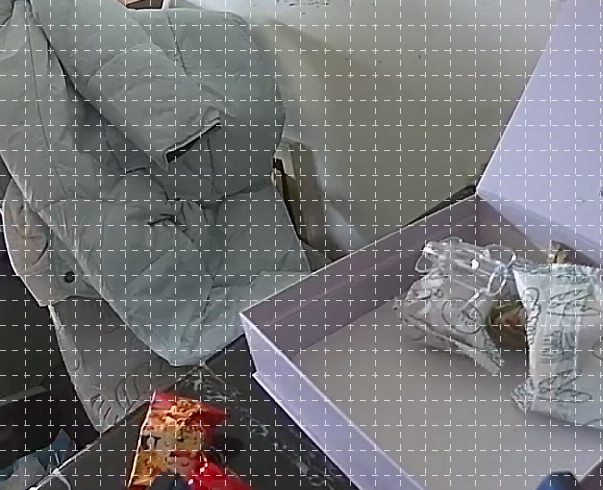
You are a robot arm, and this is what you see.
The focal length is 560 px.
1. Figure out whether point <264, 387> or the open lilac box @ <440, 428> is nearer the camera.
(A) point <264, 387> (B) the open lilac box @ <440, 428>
(B) the open lilac box @ <440, 428>
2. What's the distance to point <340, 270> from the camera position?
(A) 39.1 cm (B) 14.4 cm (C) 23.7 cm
(A) 39.1 cm
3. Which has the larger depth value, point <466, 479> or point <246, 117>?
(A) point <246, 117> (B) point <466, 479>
(A) point <246, 117>
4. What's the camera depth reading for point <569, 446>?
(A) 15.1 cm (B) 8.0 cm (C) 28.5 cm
(C) 28.5 cm
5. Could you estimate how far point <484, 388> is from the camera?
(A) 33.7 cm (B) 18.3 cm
(A) 33.7 cm
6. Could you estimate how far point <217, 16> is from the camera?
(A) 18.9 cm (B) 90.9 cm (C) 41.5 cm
(B) 90.9 cm
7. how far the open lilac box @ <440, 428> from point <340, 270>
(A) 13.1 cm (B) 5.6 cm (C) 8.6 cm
(A) 13.1 cm
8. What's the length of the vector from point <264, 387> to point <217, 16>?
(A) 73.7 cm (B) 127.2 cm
(A) 73.7 cm
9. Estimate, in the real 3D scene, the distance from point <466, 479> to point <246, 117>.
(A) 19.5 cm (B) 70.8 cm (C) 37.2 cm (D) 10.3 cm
(B) 70.8 cm
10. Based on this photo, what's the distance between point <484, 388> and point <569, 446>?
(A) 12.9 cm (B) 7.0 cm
(B) 7.0 cm
